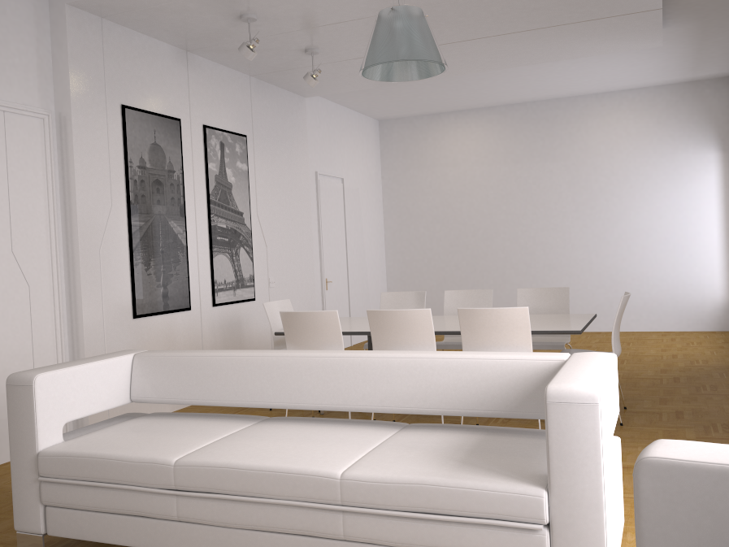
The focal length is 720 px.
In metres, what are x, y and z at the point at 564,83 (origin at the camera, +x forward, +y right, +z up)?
(9.75, 2.72, 2.58)

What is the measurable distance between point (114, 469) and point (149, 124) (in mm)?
3906

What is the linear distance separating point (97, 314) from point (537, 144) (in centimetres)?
738

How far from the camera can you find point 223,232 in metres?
7.23

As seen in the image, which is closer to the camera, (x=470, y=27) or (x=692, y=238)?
(x=470, y=27)

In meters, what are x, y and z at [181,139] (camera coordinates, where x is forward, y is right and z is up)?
(6.68, -1.70, 1.24)

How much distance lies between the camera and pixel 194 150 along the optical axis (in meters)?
6.87

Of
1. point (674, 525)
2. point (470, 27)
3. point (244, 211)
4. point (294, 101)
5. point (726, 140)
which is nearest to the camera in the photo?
point (674, 525)

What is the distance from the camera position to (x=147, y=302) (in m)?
6.15

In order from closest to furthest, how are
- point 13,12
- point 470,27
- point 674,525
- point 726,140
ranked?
point 674,525 → point 13,12 → point 470,27 → point 726,140

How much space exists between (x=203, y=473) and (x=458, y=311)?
239 cm

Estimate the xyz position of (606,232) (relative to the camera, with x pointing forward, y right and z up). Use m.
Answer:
(10.54, 3.55, 0.60)

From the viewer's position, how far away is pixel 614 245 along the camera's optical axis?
10.5m

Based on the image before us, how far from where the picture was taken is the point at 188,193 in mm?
6770

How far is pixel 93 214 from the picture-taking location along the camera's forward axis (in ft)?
18.5

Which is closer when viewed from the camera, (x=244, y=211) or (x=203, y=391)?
(x=203, y=391)

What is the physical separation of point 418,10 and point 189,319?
4.03 metres

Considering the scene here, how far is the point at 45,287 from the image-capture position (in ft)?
17.7

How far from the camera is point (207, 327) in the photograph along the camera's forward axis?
697 centimetres

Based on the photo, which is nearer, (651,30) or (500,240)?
(651,30)

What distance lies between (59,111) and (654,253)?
26.7 ft

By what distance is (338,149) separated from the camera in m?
10.3

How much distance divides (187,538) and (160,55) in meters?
4.76
